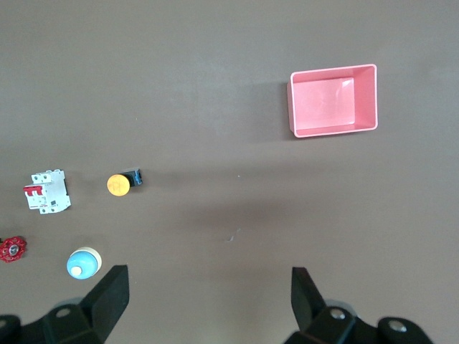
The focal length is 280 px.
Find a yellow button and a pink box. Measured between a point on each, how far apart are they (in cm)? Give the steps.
Yellow button: pixel (118, 185), depth ≈ 48.7 cm
Pink box: pixel (332, 100), depth ≈ 53.4 cm
Difference in the image plane ≈ 42.6 cm
Depth difference = 53.4 - 48.7 = 4.7 cm
Straight-line distance = sqrt(difference in the image plane^2 + depth difference^2) = sqrt(42.6^2 + 4.7^2) = 42.9 cm
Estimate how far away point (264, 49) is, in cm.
51.8
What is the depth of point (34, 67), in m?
0.522
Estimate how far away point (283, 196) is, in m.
0.572
